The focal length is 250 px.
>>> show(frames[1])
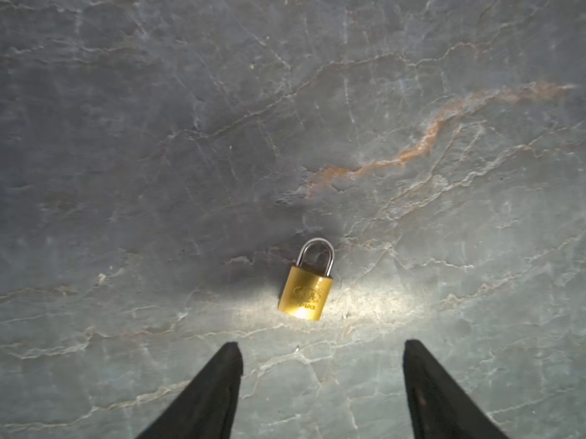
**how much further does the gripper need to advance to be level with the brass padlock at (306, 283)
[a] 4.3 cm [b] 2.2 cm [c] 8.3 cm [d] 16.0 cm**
a

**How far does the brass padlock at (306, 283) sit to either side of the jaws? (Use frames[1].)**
left: 0.5 cm

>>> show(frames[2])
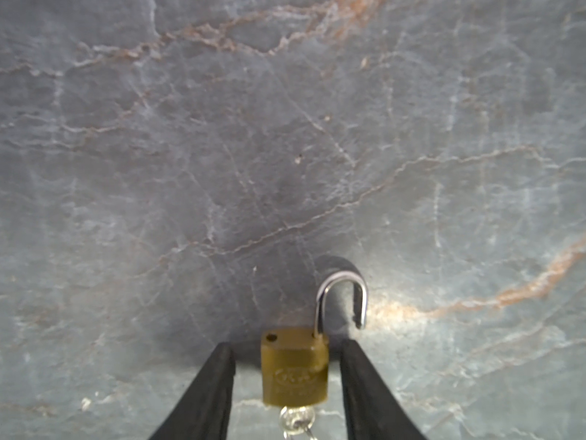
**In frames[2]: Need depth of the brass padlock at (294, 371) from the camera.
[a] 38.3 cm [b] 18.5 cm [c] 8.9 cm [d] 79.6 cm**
c

